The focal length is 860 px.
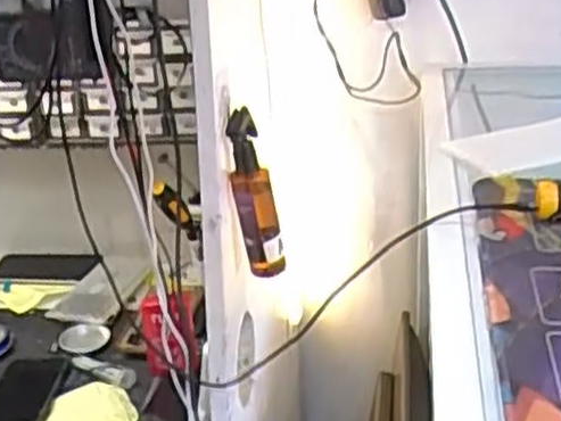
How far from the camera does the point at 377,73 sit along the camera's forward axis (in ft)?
3.57

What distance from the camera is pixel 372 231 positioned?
1.27 metres

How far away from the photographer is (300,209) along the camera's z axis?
1.26m

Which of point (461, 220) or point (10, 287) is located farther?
point (10, 287)

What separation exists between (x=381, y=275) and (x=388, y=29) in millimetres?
341

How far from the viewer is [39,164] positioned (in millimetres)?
1150

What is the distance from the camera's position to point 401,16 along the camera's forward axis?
41.59 inches

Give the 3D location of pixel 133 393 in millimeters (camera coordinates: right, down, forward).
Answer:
(-169, 210, 993)

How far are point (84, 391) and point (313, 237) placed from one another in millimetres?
441

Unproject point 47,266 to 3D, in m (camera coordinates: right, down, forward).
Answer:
(-0.336, 0.081, 1.235)

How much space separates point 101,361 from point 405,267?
41.2cm

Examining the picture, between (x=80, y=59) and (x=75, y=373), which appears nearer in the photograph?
(x=80, y=59)

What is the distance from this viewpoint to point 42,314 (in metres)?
1.13

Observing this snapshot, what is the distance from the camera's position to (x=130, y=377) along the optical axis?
3.244ft

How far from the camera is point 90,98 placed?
3.158 ft

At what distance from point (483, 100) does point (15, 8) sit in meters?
0.60

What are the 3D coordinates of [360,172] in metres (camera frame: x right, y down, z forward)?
(0.110, -0.053, 1.198)

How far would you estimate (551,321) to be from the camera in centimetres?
57.1

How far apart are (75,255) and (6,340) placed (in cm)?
20.8

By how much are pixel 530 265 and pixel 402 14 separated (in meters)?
0.51

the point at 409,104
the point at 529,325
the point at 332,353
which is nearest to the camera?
the point at 529,325

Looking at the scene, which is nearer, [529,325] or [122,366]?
[529,325]

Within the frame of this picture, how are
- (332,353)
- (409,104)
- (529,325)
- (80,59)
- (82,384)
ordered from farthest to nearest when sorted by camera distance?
(332,353) → (409,104) → (82,384) → (80,59) → (529,325)
